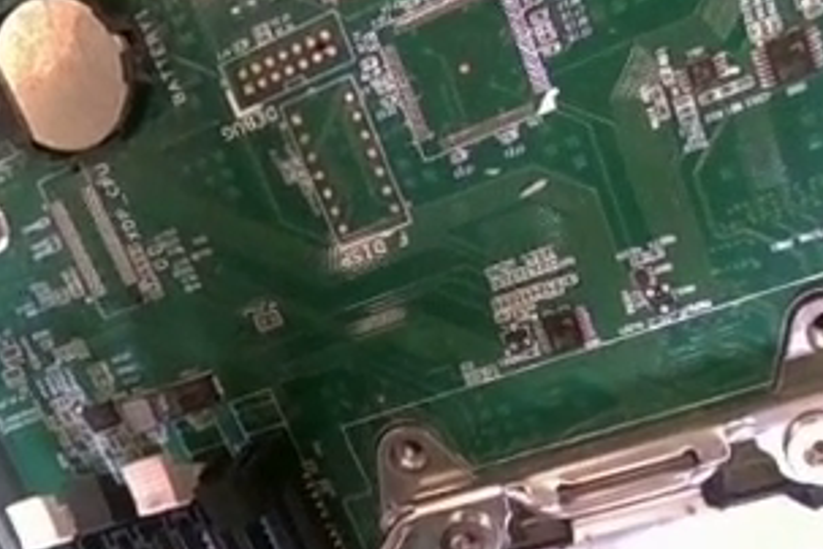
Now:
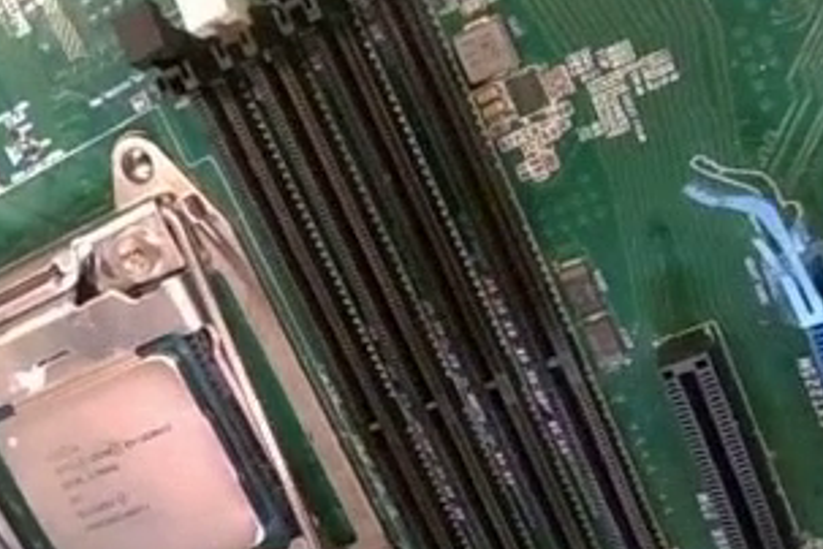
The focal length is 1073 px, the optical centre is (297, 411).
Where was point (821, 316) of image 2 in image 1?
out of view
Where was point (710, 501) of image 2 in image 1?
out of view
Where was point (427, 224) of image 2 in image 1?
out of view
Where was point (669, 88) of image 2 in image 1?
out of view
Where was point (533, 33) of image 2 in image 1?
out of view
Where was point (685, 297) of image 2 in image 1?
out of view
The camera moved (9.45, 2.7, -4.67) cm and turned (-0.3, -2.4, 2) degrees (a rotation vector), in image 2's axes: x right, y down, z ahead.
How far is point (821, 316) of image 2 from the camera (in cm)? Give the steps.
Match in image 1: out of view, so can't triangulate
Depth by eye: about 13.6 cm
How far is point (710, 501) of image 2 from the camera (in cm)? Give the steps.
Match in image 1: out of view, so can't triangulate
Depth by eye: about 16.5 cm
